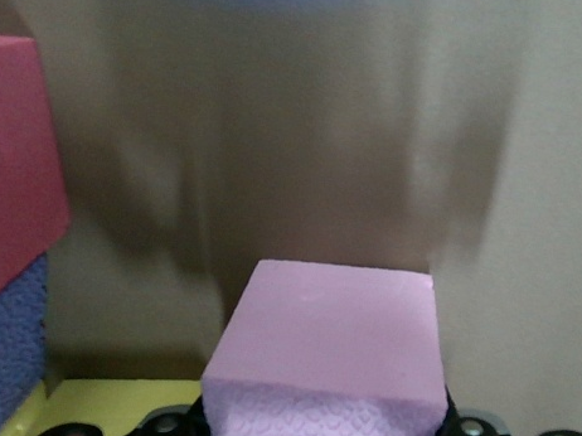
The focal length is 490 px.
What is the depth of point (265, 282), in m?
0.15
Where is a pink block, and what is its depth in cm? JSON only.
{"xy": [10, 189], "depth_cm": 12.9}
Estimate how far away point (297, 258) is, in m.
0.17
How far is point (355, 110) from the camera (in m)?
0.15
